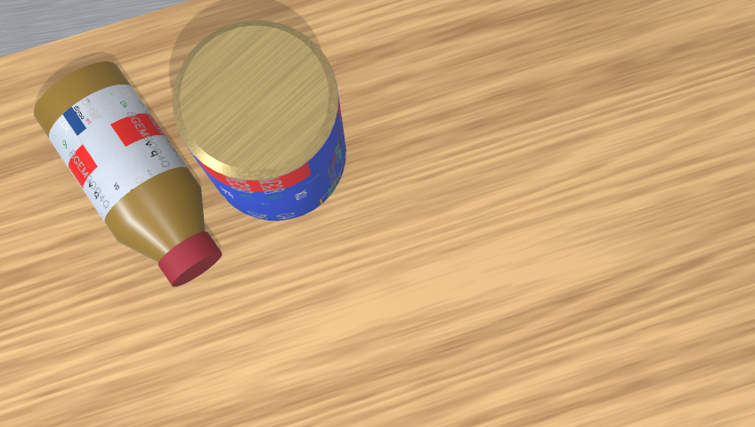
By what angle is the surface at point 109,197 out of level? 35 deg
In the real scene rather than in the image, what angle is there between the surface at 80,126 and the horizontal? 15 deg
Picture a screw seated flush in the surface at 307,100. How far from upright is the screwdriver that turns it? 0 deg
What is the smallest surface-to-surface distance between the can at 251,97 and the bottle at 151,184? 6mm
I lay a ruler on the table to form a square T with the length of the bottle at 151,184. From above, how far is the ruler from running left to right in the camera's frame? 33 deg
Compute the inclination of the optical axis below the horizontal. 79 deg
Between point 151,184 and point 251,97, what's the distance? 86mm
